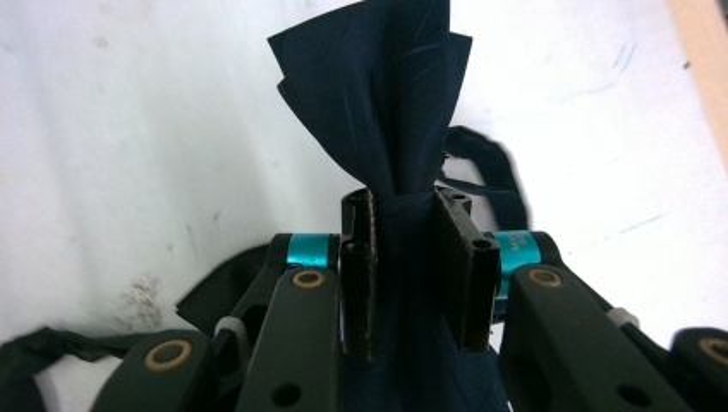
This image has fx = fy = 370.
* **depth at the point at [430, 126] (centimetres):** 9.5
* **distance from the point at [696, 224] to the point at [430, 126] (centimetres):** 18.3
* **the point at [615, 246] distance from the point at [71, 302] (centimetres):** 23.7
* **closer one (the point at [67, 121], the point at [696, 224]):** point at [67, 121]
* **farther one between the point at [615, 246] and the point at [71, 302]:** point at [615, 246]
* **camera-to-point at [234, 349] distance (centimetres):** 6.2
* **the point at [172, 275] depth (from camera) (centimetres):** 14.6
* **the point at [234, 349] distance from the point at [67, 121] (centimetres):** 14.0
